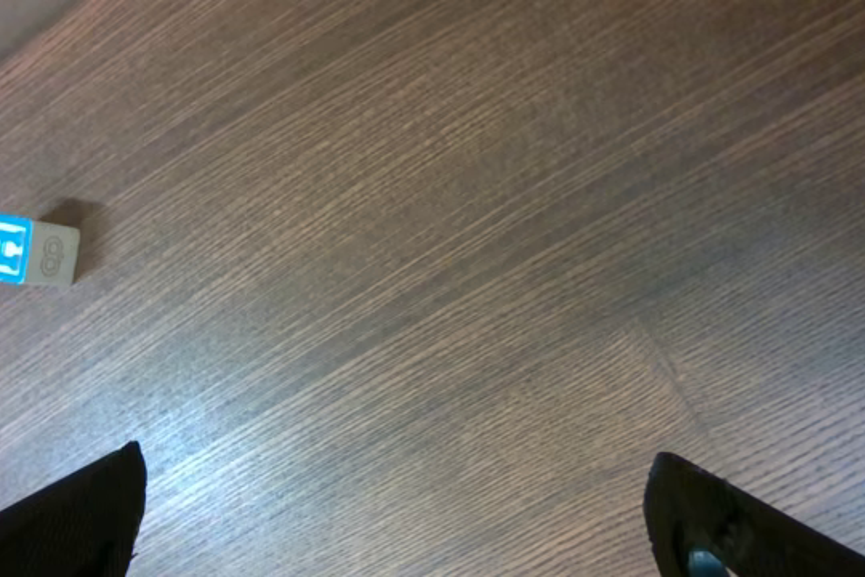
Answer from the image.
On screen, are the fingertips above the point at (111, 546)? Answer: Yep.
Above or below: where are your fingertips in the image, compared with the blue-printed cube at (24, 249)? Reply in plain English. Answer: In the image, the fingertips are below the blue-printed cube at (24, 249).
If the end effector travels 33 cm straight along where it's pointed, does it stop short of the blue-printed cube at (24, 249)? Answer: nope
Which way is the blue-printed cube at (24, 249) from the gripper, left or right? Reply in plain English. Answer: The blue-printed cube at (24, 249)? left.
